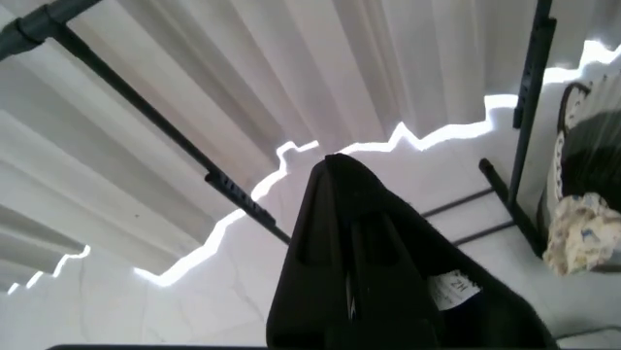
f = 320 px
3D distance between pixel <326, 126> and pixel <86, 262> = 1.61 meters
pixel <326, 126> distance from lens = 1.30 meters
pixel <88, 193> depth value = 1.24 meters
pixel <510, 27>-to-pixel <86, 262> depth gap = 0.81 meters
nearest pick (pixel <287, 207>, pixel <576, 27>) = pixel <576, 27>
pixel <594, 178> range from camera = 1.00 meters
